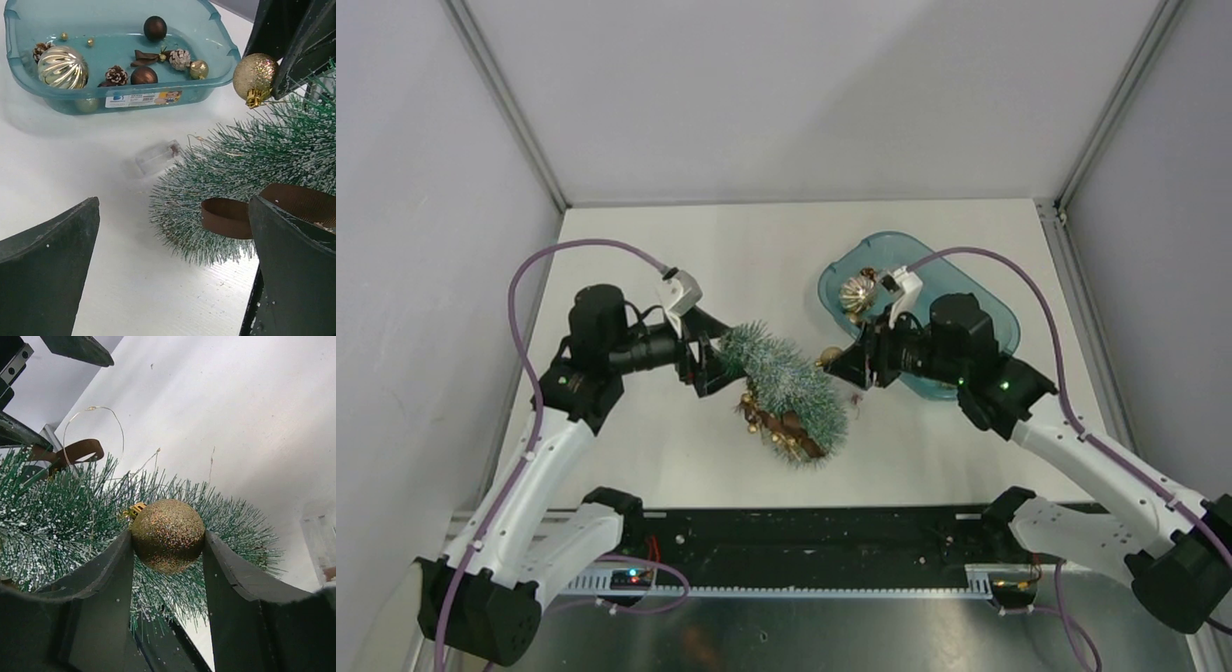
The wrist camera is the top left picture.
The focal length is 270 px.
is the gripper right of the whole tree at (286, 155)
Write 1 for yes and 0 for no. 0
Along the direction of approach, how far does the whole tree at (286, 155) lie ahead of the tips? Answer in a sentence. Measured along the approach axis, the fingertips are short of the whole tree at (286, 155) by 50 mm.
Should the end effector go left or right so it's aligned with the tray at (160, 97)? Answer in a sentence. To center on the tray at (160, 97), the arm must translate left.
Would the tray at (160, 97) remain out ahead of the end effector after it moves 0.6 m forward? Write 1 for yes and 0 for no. 0
